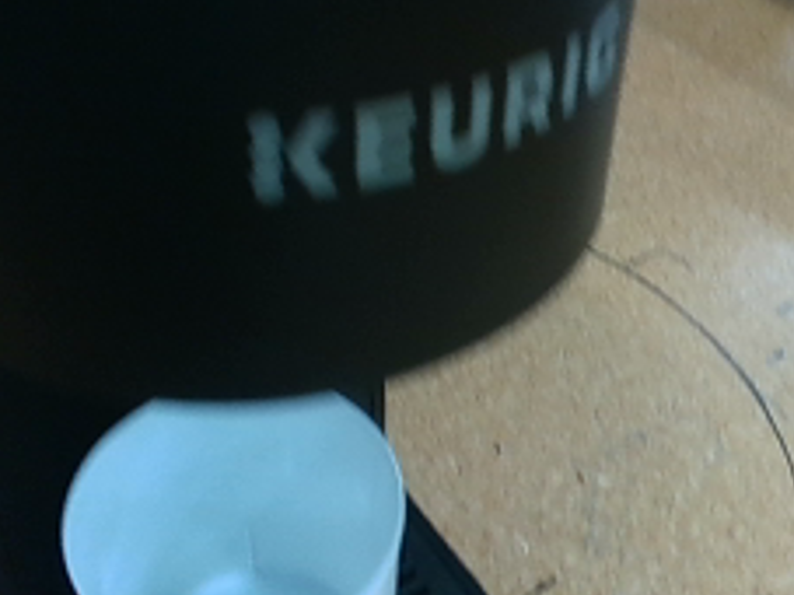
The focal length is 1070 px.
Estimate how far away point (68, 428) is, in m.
0.262
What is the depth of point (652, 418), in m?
0.408
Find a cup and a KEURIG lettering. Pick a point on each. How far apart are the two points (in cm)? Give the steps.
Cup: at (232, 509), depth ≈ 28.6 cm
KEURIG lettering: at (438, 124), depth ≈ 12.4 cm
Difference across the image ≈ 10.6 cm
Depth difference = 28.6 - 12.4 = 16.2 cm
Straight-line distance = √(difference across the image² + depth difference²) = √(10.6² + 16.2²) = 19.4 cm
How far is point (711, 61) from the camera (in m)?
0.636
